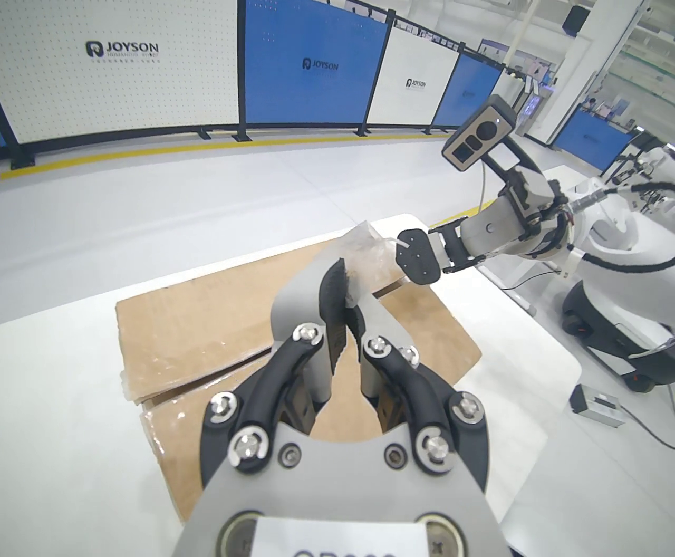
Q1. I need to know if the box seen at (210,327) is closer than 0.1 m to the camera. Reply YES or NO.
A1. NO

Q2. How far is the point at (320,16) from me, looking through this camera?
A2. About 1.816 m

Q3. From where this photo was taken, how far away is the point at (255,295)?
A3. About 0.266 m

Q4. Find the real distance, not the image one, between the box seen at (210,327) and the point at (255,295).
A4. About 0.054 m

